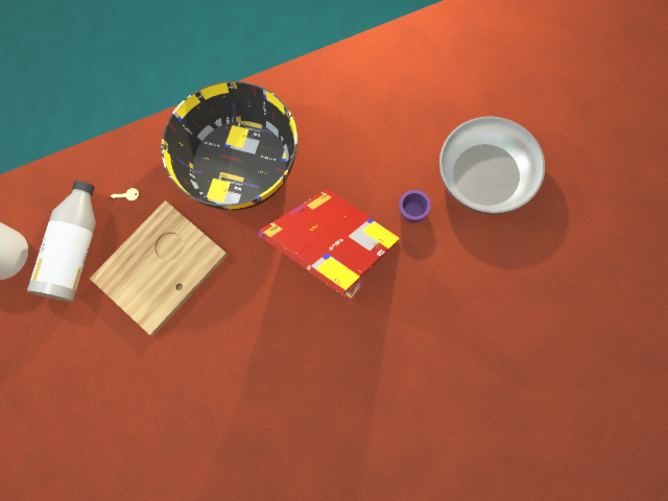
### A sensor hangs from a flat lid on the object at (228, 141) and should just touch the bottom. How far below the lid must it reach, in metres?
0.077 metres.

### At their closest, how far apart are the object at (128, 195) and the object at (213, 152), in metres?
0.081 metres.

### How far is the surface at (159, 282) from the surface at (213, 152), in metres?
0.216 metres.

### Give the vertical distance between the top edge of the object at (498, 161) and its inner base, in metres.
0.040 metres.

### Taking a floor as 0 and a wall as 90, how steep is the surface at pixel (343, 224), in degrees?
46 deg.

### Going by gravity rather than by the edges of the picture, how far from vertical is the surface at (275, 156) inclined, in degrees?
90 deg.

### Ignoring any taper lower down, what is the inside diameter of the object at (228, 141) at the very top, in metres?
0.188 metres.

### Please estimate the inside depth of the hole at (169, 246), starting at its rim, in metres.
0.006 metres.

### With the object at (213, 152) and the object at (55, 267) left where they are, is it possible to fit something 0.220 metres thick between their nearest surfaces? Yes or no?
No.

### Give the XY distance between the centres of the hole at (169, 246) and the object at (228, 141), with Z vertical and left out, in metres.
0.165 metres.

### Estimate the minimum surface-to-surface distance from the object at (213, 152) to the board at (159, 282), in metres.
0.036 metres.

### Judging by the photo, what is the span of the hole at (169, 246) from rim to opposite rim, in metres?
0.043 metres.

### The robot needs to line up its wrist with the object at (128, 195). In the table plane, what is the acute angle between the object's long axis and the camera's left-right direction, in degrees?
12 deg.

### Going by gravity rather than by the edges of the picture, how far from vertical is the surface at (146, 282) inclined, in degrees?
90 deg.

